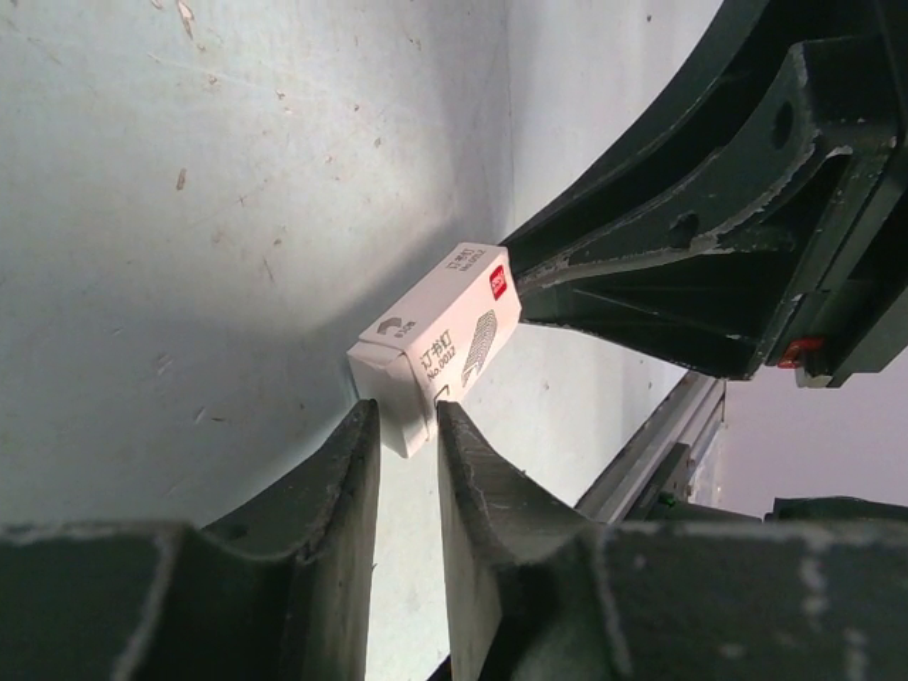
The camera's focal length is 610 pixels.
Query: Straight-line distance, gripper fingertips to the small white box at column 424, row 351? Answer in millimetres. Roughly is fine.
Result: 17 mm
